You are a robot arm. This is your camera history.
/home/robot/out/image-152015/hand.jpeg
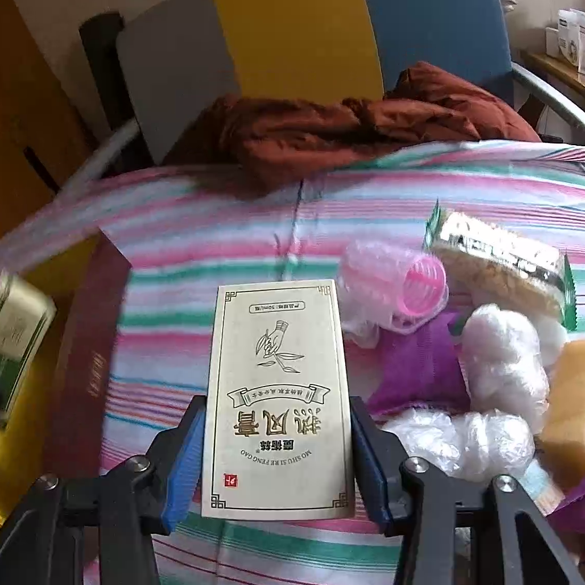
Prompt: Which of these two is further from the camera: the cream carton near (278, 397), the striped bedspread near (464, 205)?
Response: the striped bedspread

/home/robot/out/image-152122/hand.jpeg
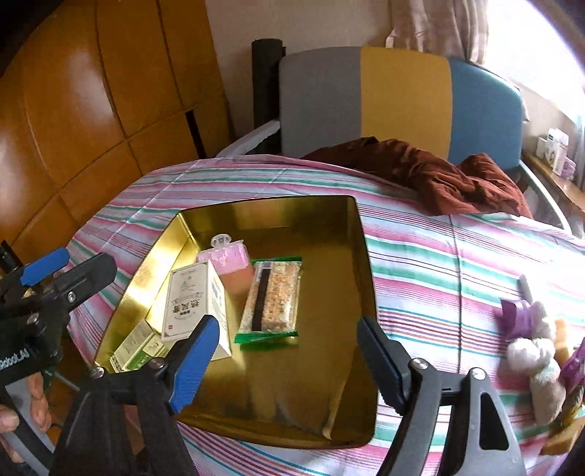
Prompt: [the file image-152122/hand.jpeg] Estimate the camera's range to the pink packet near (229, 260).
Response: ~0.270 meters

